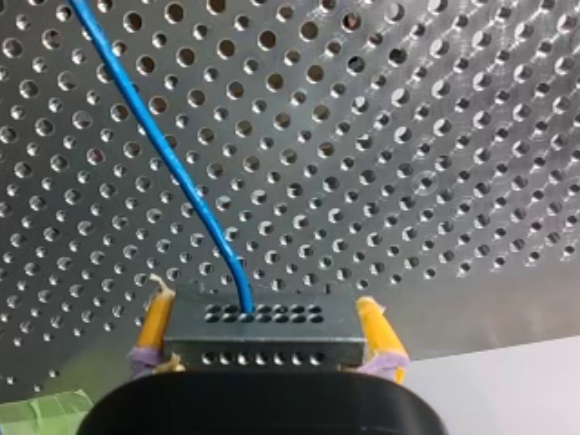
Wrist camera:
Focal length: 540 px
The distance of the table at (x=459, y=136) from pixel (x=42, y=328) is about 27 cm.
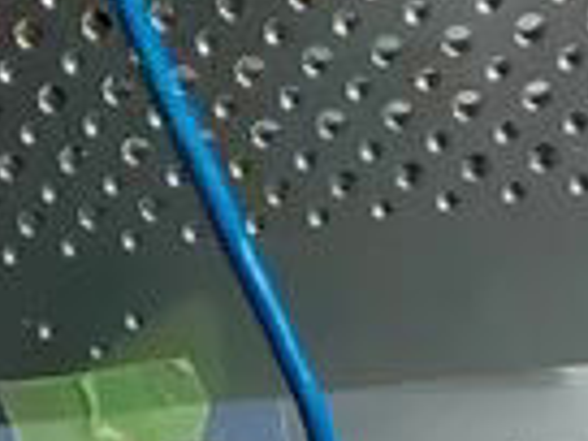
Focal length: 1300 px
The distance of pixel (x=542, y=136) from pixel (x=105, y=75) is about 13 cm.
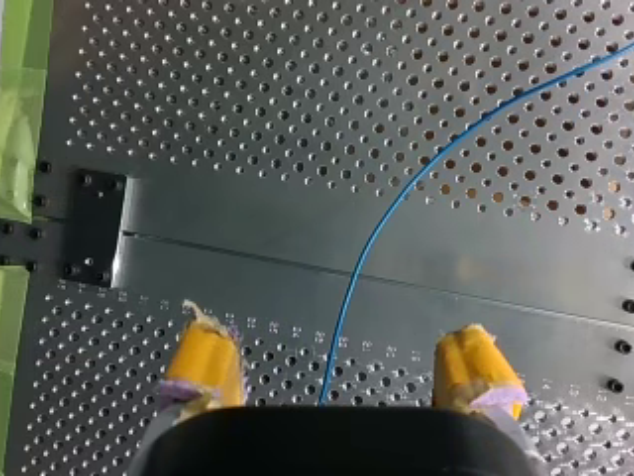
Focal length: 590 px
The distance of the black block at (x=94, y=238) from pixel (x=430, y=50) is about 32 cm.
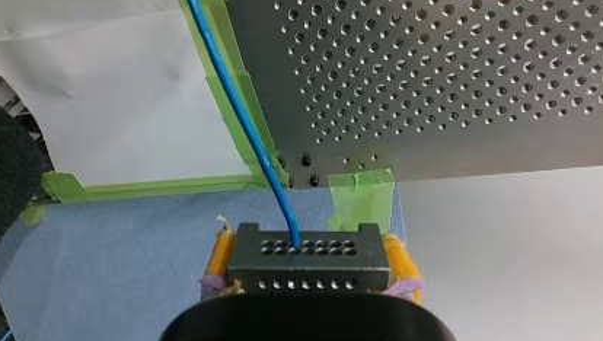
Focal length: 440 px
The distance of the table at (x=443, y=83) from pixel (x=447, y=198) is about 32 cm.
